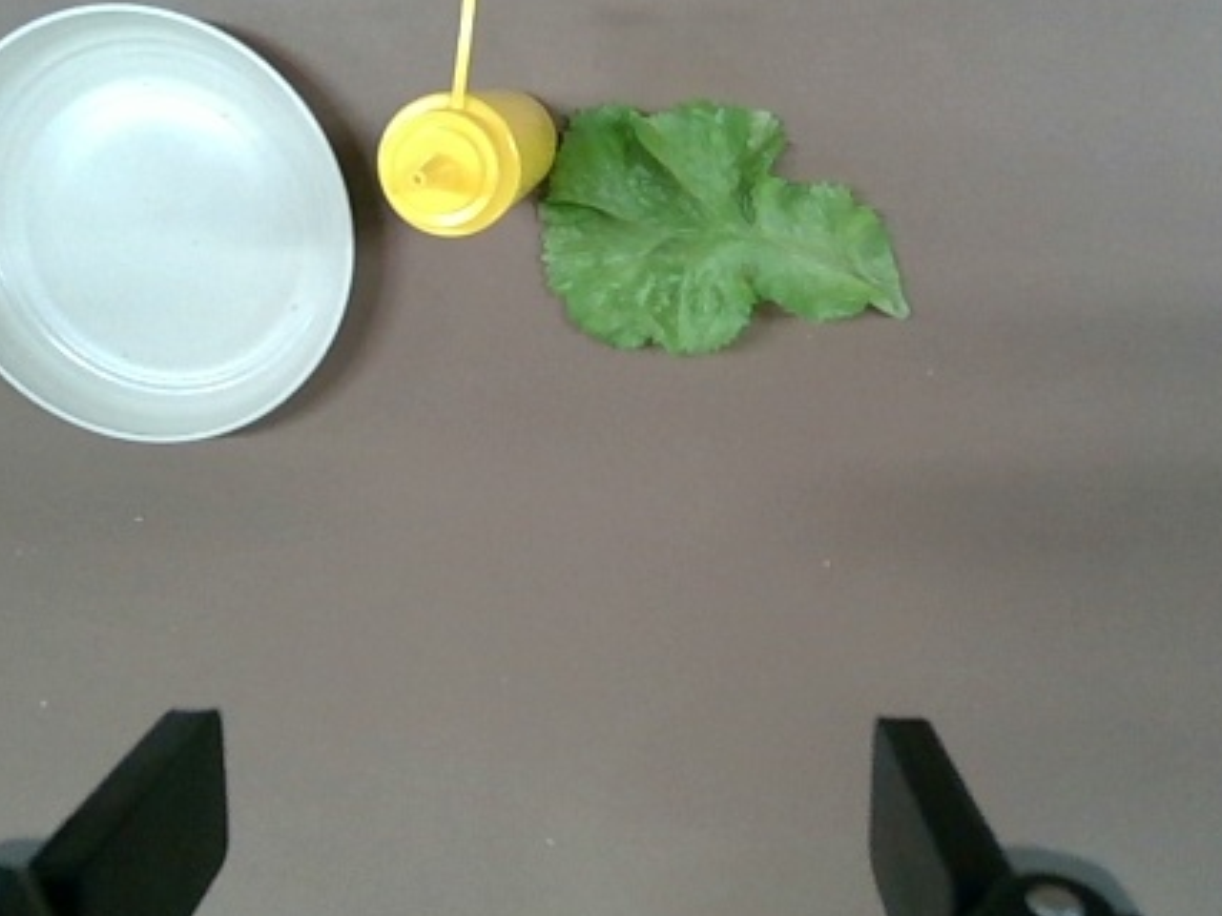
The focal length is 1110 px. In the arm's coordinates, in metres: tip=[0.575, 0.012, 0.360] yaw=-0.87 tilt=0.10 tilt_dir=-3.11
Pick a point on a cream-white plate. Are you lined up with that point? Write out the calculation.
Cream-white plate: pixel (138, 204)
Going straight down, the gripper lands at: (649, 319)
Gap right in the picture ≈ -0.237 m
Gap up in the picture ≈ 0.054 m
Picture right, in the arm's axes = (cos(yaw), sin(yaw)) = (cos(-0.87), sin(-0.87)) = (0.645, -0.764)
Picture up, in the arm's axes = (-sin(yaw), cos(yaw)) = (0.764, 0.645)
Move = gap right · picture right + gap up · picture up = -0.237 · (0.645, -0.764) + 0.054 · (0.764, 0.645) = (-0.112, 0.216) m
Goal = tip + move = (0.575, 0.012) + (-0.112, 0.216) = (0.463, 0.228) m
Length of the move = √((-0.112)² + 0.216²) = 0.243 m
Lined up (within 0.02 m)? 0.243 ≥ 0.02, so no
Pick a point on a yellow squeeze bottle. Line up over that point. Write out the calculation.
Yellow squeeze bottle: pixel (462, 156)
Going straight down, the gripper lands at: (649, 319)
Gap right in the picture ≈ -0.054 m
Gap up in the picture ≈ 0.079 m
Picture right, in the arm's axes = (cos(yaw), sin(yaw)) = (cos(-0.87), sin(-0.87)) = (0.645, -0.764)
Picture up, in the arm's axes = (-sin(yaw), cos(yaw)) = (0.764, 0.645)
Move = gap right · picture right + gap up · picture up = -0.054 · (0.645, -0.764) + 0.079 · (0.764, 0.645) = (0.026, 0.092) m
Goal = tip + move = (0.575, 0.012) + (0.026, 0.092) = (0.601, 0.104) m
Length of the move = √(0.026² + 0.092²) = 0.096 m
Already lined up (within 0.02 m)? 0.096 ≥ 0.02, so no
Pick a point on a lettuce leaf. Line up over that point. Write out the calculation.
Lettuce leaf: pixel (671, 233)
Going straight down, the gripper lands at: (649, 319)
Gap right in the picture ≈ 0.010 m
Gap up in the picture ≈ 0.040 m
Picture right, in the arm's axes = (cos(yaw), sin(yaw)) = (cos(-0.87), sin(-0.87)) = (0.645, -0.764)
Picture up, in the arm's axes = (-sin(yaw), cos(yaw)) = (0.764, 0.645)
Move = gap right · picture right + gap up · picture up = 0.010 · (0.645, -0.764) + 0.040 · (0.764, 0.645) = (0.037, 0.018) m
Goal = tip + move = (0.575, 0.012) + (0.037, 0.018) = (0.612, 0.030) m
Length of the move = √(0.037² + 0.018²) = 0.041 m
Already lined up (within 0.02 m)? 0.041 ≥ 0.02, so no
